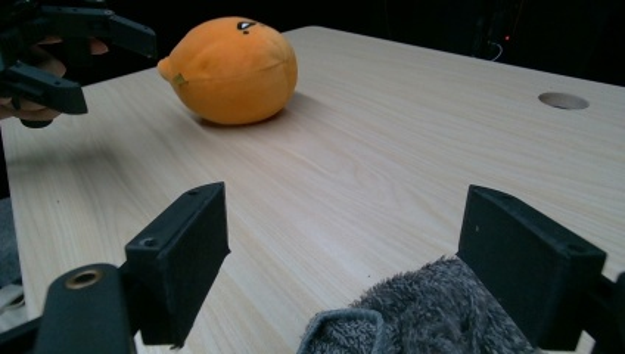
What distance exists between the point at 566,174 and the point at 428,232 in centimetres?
14.3

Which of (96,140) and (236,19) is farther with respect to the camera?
(96,140)

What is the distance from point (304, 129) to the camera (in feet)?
1.174

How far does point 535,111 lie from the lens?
35.6 cm

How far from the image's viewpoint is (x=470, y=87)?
0.418 metres

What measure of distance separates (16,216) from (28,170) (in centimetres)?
8.0

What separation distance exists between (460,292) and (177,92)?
12.89 inches

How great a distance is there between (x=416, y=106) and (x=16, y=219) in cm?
41.0

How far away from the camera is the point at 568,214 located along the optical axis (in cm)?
23.1

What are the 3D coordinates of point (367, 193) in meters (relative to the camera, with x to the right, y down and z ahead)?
(0.046, 0.014, 0.263)

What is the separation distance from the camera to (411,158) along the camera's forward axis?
0.983 feet

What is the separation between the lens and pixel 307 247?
0.733ft

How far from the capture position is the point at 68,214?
26.9 centimetres

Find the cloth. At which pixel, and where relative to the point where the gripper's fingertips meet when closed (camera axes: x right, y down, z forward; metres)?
(435, 313), offset (0.045, 0.053, 0.026)

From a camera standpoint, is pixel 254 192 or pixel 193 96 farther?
pixel 193 96

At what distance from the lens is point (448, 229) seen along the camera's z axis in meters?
0.228

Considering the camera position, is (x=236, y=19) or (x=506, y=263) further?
(x=236, y=19)

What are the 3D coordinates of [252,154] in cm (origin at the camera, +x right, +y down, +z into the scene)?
(-6.0, -2.3, 32.4)
